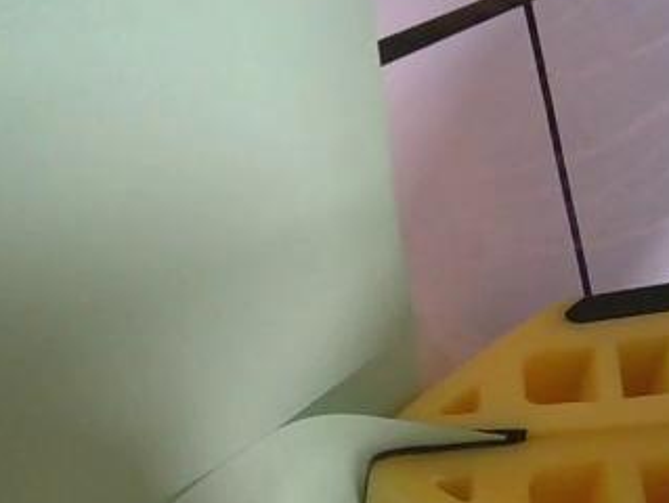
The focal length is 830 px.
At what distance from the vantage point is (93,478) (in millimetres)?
91

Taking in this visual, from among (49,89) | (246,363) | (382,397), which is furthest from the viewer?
(382,397)

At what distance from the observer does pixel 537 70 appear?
0.581ft

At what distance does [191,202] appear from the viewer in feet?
0.342

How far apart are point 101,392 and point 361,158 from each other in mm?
58

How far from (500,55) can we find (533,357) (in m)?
0.065

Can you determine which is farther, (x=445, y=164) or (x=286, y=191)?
(x=445, y=164)

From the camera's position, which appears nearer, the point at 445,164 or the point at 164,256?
the point at 164,256

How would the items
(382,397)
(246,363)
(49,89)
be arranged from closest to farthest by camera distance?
(49,89) < (246,363) < (382,397)

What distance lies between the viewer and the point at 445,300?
147 millimetres

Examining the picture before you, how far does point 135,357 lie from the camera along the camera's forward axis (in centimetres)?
9.6

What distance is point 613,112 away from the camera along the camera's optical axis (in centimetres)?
20.6

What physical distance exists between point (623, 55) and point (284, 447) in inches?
5.75

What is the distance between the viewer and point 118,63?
9.7 cm

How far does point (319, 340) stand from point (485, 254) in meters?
0.049

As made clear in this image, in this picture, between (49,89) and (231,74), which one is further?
(231,74)

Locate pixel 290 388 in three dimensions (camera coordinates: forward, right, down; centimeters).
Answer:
(11.7, -0.6, 2.0)

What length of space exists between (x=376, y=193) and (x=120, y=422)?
0.189ft

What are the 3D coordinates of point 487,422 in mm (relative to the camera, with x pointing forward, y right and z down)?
(120, 22, 25)

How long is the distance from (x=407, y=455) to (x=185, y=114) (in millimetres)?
58

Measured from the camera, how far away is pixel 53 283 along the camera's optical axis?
0.089 metres

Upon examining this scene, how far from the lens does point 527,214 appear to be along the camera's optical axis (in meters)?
0.171

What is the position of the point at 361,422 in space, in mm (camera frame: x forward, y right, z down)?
(121, 4, 25)
